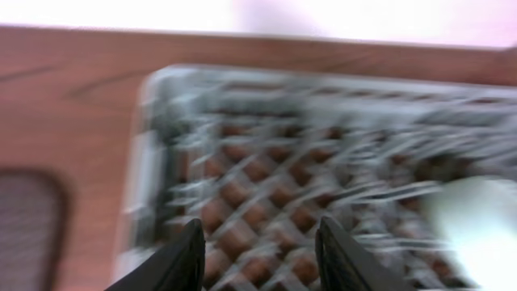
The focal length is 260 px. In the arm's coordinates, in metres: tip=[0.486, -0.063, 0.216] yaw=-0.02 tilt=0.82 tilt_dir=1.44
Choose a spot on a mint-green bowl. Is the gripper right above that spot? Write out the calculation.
Mint-green bowl: pixel (468, 205)
Spot straight below the gripper: (232, 248)
Gap right in the image: about 0.206 m
Gap up in the image: about 0.036 m
Image right, in the arm's axes = (cos(yaw), sin(yaw)) = (cos(-0.02), sin(-0.02)) = (1.000, -0.020)
Image up, in the arm's axes = (-sin(yaw), cos(yaw)) = (0.020, 1.000)
Move = gap right * image right + gap up * image up = 0.206 * (1.000, -0.020) + 0.036 * (0.020, 1.000) = (0.207, 0.032) m
Goal = tip + move = (0.486, -0.063) + (0.207, 0.032) = (0.693, -0.031) m
Length of the move = sqrt(0.207^2 + 0.032^2) = 0.209 m
Lined up (within 0.02 m)? 0.209 >= 0.02, so no
